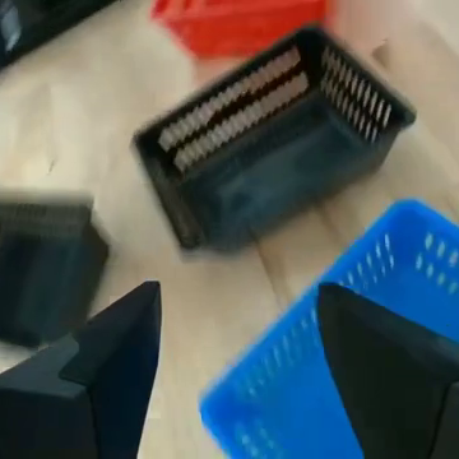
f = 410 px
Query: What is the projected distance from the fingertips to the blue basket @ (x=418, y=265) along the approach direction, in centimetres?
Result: 11.7 cm
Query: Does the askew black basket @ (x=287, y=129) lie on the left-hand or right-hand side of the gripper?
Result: right
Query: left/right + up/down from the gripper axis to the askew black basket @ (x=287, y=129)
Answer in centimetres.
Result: 5.2 cm to the right, then 2.2 cm up
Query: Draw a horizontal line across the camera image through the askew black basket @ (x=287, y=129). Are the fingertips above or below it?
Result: below
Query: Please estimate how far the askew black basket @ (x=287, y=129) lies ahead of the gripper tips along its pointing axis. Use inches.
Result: 9.0 in
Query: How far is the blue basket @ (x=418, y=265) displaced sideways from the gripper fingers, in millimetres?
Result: 111 mm to the right
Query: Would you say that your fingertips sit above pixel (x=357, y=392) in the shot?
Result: yes
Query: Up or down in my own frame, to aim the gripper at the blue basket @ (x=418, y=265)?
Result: down
